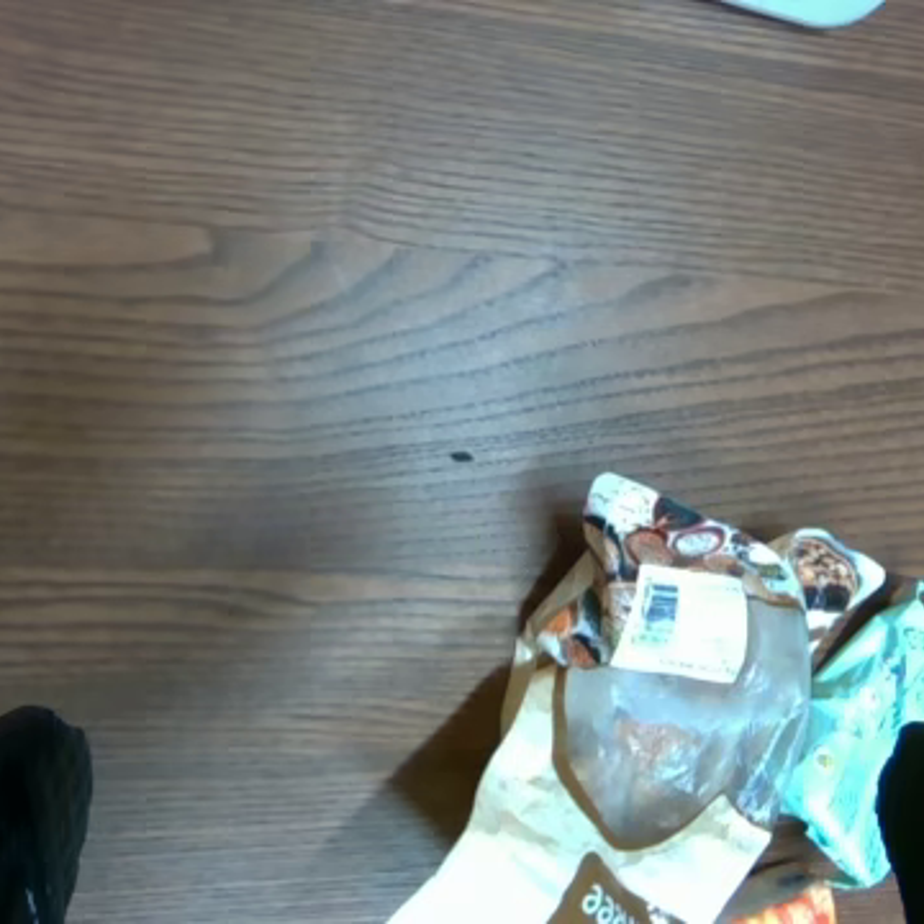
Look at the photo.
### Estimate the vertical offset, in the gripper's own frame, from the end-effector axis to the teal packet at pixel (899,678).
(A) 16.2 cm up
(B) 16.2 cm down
(B)

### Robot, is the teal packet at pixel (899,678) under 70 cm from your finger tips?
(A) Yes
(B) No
(A)

